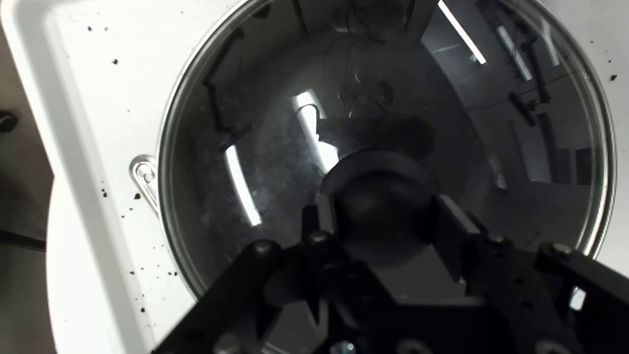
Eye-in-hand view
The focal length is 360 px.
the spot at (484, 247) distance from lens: 4.8 inches
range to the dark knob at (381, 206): 6.1 inches
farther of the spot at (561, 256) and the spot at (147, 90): the spot at (147, 90)
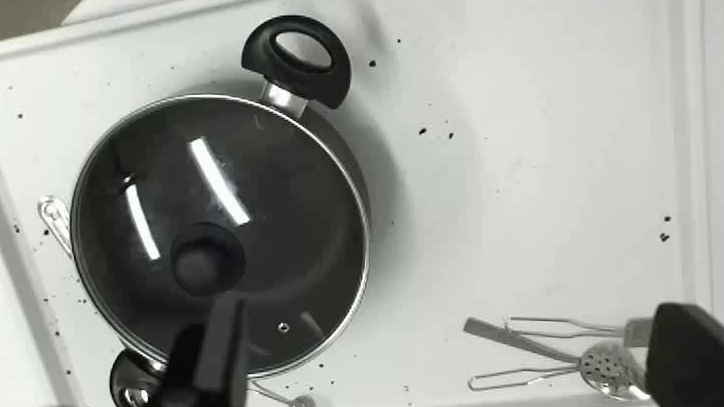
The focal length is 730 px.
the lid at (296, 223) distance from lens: 26.8 inches
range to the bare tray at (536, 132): 25.2 inches
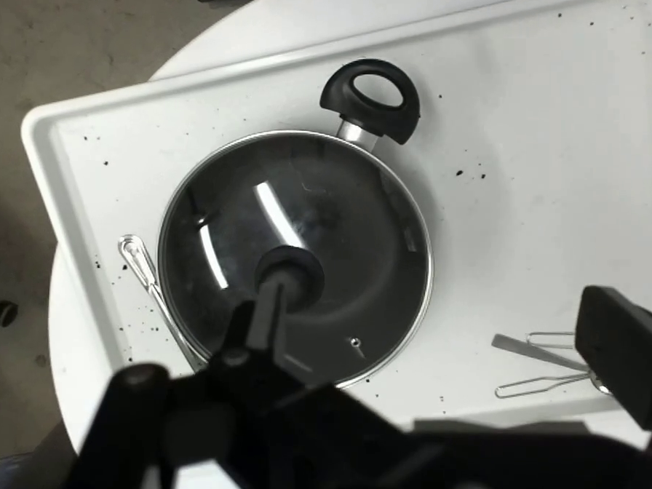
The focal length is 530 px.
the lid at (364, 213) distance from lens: 21.6 inches
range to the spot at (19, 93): 51.5 inches
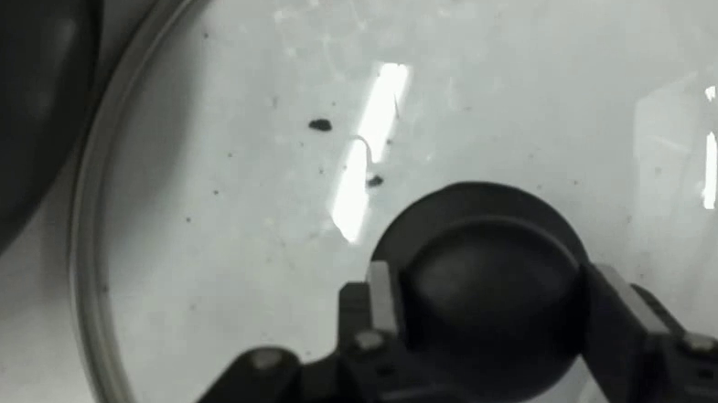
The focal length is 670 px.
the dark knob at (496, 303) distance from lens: 5.8 inches
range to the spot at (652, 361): 5.1 inches
